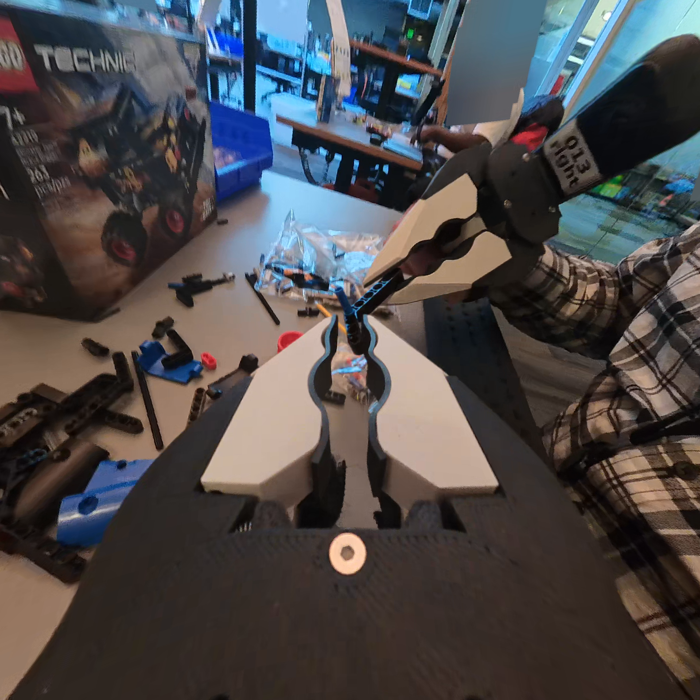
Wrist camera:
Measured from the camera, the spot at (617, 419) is twenty-four centimetres away.
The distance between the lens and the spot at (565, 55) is three hundred forty-nine centimetres.
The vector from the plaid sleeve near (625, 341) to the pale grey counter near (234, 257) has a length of forty-three centimetres.
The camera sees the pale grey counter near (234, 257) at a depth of thirty-eight centimetres.
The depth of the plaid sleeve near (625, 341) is twenty-seven centimetres.
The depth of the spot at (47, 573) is fourteen centimetres.
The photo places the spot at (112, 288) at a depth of twenty-seven centimetres.
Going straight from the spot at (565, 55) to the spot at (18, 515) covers five hundred sixty centimetres.
